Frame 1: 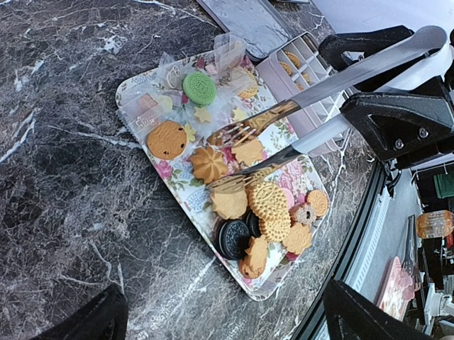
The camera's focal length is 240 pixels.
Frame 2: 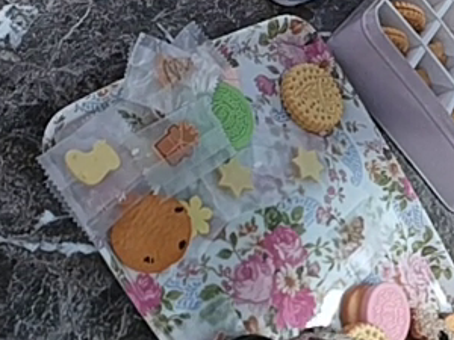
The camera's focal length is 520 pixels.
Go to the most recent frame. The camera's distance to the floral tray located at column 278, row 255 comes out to 30.0 cm.
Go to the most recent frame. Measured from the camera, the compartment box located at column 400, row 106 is 35.9 cm away.
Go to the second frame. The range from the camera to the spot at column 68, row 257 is 24.7 cm.
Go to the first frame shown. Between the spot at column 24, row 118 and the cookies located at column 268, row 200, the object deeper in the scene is the cookies located at column 268, row 200.
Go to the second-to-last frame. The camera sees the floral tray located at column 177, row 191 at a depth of 24.8 cm.
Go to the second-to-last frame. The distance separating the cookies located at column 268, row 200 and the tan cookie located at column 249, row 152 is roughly 6.2 cm.
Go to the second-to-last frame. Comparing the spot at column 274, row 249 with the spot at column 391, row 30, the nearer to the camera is the spot at column 391, row 30.
